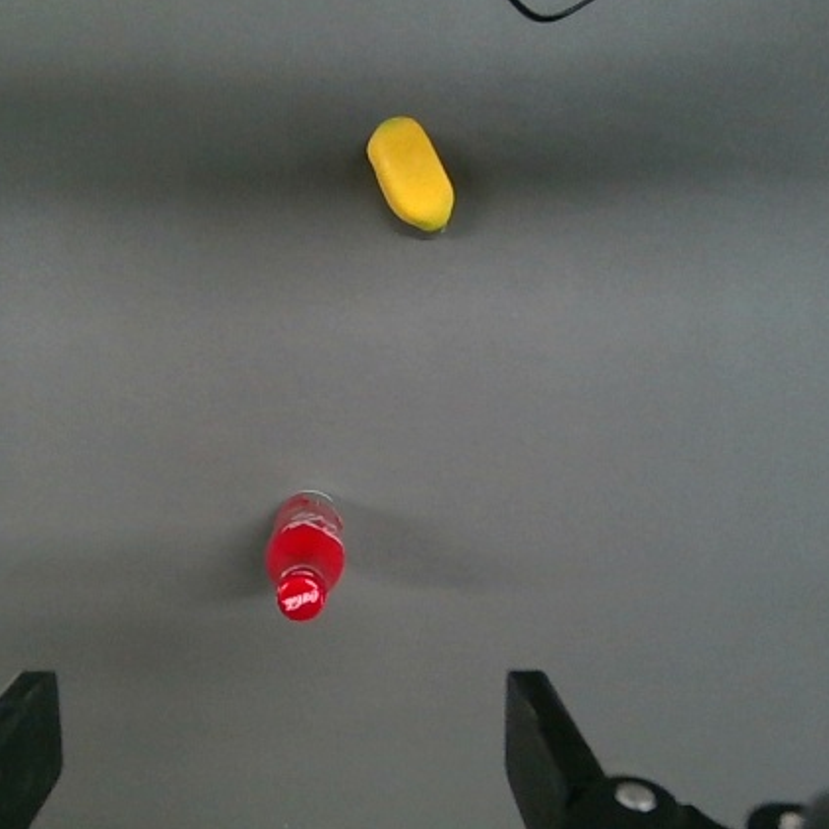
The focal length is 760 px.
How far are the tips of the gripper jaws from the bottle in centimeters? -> Approximately 32.4 cm
